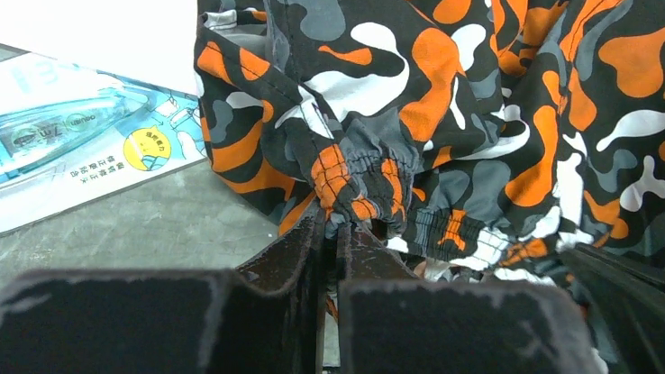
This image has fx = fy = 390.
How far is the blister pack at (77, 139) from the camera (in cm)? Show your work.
True size ≈ 6.8 cm
Opposite edges: (62, 62), (90, 200)
Apparent size = √((90 - 62)² + (200 - 62)²) = 141 px
Depth = focal length × true size / apparent size = 390 × 6.8 / 141 = 18.8 cm
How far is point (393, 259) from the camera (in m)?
0.09
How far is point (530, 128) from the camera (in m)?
0.21
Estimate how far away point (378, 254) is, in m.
0.09
